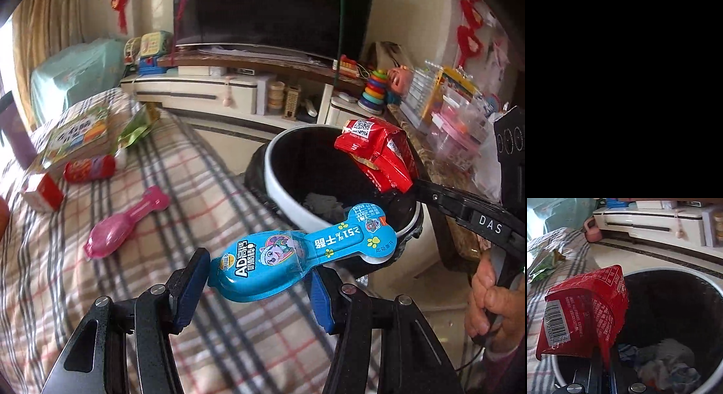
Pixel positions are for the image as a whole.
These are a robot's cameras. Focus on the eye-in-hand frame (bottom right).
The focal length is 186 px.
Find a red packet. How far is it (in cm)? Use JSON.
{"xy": [587, 314], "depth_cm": 12.3}
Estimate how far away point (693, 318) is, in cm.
24.1
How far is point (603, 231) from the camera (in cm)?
179.9
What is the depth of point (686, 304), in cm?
24.5
